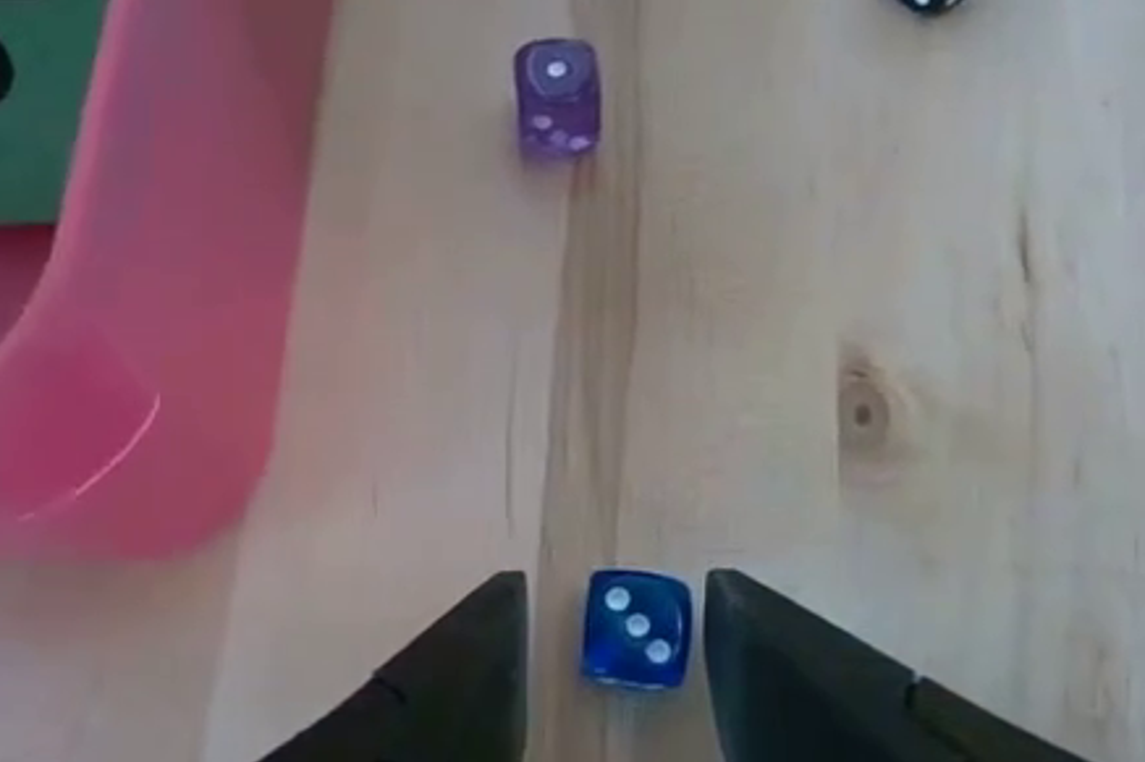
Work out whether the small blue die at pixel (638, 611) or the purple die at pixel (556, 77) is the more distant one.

The purple die

